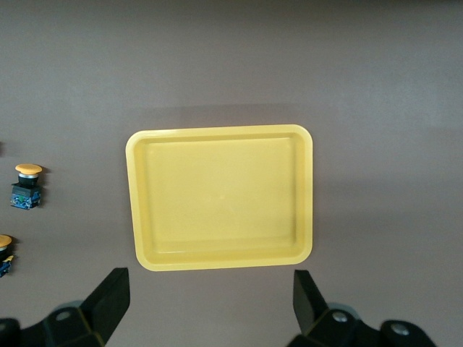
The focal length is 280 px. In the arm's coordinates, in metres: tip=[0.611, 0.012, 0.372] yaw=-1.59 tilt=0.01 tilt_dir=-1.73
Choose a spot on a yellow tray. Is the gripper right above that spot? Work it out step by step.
Yellow tray: pixel (221, 195)
Going straight down, the gripper lands at: (223, 183)
Error right in the picture ≈ -0.006 m
Error up in the picture ≈ -0.024 m
Picture right, in the arm's axes = (cos(yaw), sin(yaw)) = (cos(-1.59), sin(-1.59)) = (-0.019, -1.000)
Picture up, in the arm's axes = (-sin(yaw), cos(yaw)) = (1.000, -0.019)
Move = error right × picture right + error up × picture up = -0.006 × (-0.019, -1.000) + (-0.024) × (1.000, -0.019) = (-0.024, 0.006) m
Target = tip + move = (0.611, 0.012) + (-0.024, 0.006) = (0.587, 0.018) m
Distance to move = √((-0.024)² + 0.006²) = 0.025 m
Lined up (within 0.02 m)? 0.025 ≥ 0.02, so no
